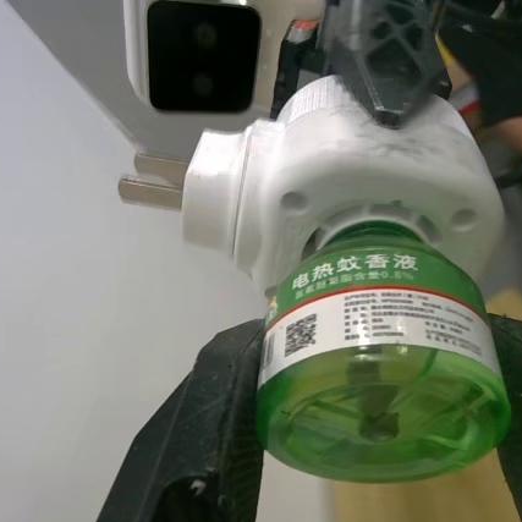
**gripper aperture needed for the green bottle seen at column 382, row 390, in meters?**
Looks like 0.035 meters.

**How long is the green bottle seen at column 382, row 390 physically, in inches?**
Estimated 2.0 inches.

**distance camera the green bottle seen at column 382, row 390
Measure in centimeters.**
Its depth is about 7.2 centimeters.

